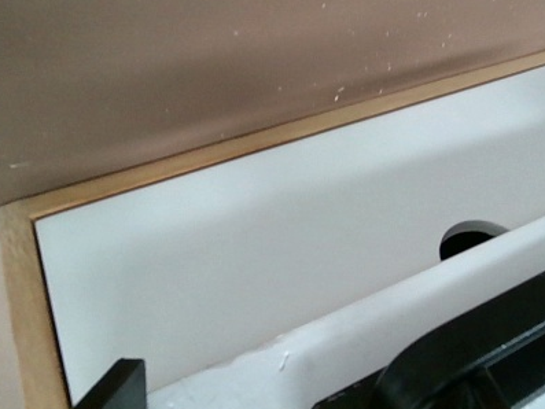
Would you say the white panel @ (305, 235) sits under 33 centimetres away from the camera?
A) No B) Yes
B
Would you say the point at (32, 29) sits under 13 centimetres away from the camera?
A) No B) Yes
A
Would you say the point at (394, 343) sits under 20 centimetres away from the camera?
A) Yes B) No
A
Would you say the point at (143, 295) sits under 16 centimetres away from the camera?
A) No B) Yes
A
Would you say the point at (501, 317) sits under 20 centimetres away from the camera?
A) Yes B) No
A
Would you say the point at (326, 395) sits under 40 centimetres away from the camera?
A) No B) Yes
B
